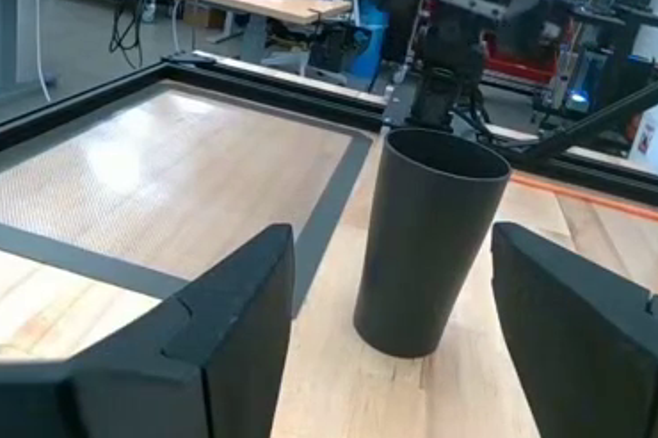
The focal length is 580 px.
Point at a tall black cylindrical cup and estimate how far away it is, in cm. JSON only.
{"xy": [443, 175], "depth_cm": 30.8}
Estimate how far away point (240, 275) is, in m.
0.083
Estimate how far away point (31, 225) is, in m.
0.412
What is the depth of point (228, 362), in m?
0.066
